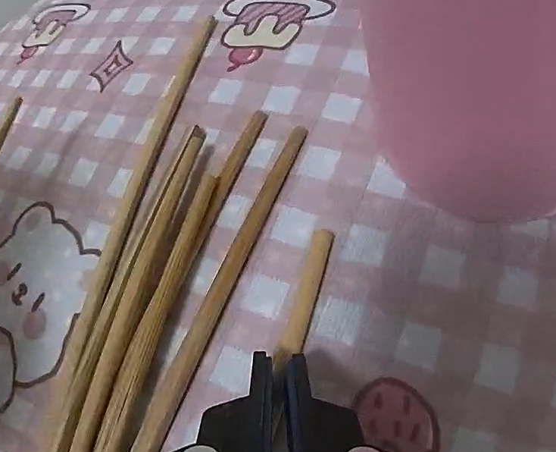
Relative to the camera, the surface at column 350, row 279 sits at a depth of 0.135 metres.
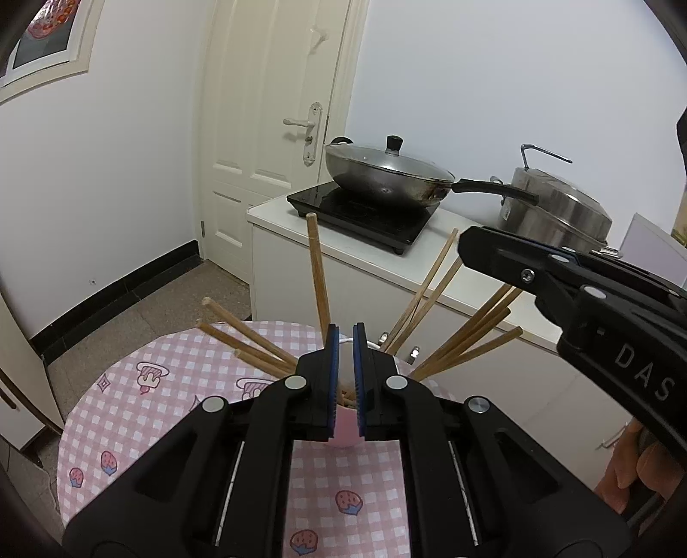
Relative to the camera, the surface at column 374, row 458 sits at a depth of 0.234 metres.
